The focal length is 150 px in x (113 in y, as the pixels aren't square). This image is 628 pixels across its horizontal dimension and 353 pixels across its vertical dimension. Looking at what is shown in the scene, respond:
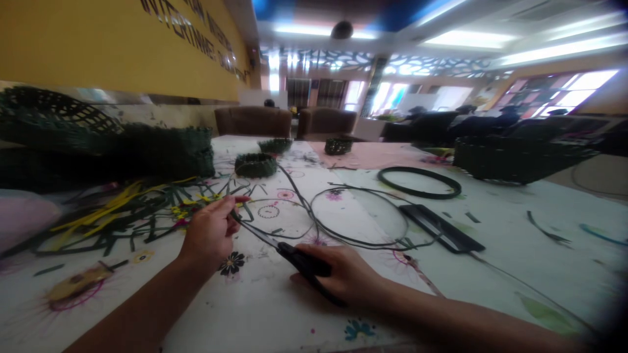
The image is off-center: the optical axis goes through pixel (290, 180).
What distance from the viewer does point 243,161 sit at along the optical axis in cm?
54.5

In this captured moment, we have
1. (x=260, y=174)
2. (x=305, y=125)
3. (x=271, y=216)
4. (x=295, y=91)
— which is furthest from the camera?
(x=295, y=91)

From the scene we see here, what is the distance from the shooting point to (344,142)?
86.6cm

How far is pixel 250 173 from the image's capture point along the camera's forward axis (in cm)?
57.2

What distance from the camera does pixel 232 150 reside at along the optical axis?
2.953 ft

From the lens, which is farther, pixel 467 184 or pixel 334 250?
pixel 467 184

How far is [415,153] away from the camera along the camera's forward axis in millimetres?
977

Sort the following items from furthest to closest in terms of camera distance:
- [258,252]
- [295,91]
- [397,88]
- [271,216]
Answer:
[397,88] > [295,91] > [271,216] > [258,252]

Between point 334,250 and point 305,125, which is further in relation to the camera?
point 305,125

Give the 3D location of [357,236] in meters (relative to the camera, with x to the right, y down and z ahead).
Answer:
(0.147, 0.164, 0.335)

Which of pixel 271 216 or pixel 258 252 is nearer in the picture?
pixel 258 252

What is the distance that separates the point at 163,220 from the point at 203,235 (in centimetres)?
26.9

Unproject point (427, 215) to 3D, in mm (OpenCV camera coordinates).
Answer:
(380, 130, 421)

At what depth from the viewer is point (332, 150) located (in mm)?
875

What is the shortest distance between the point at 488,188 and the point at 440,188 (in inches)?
8.39

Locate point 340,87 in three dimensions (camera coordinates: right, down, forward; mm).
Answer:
(1688, -4093, 5087)

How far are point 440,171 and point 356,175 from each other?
45.1 cm

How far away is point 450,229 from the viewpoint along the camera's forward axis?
1.228 feet

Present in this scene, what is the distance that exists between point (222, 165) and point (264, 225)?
19.12 inches

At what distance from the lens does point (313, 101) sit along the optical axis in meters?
4.687

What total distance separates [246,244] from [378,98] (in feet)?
25.066

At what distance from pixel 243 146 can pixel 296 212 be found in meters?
0.727

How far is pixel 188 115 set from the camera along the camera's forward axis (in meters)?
1.213
